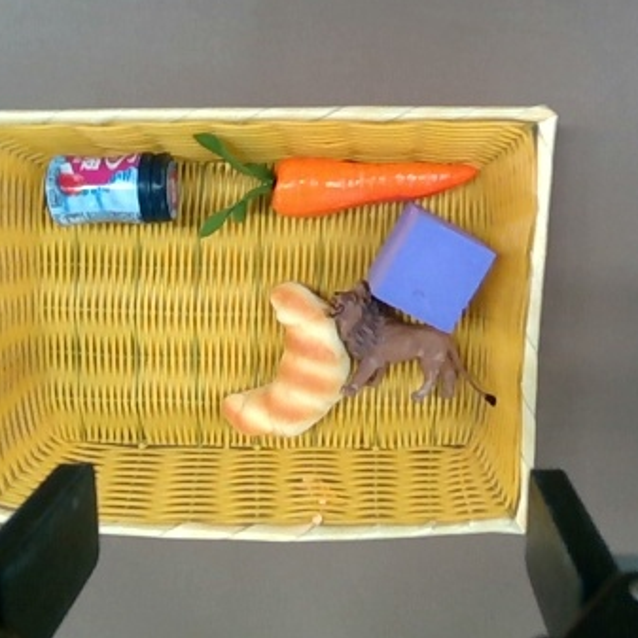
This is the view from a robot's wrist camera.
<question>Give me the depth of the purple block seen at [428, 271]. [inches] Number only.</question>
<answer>18.8</answer>
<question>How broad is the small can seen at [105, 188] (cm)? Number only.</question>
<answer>4.3</answer>
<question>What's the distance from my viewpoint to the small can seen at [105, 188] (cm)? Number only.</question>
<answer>48.0</answer>
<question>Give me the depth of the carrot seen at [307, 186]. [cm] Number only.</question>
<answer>49.7</answer>
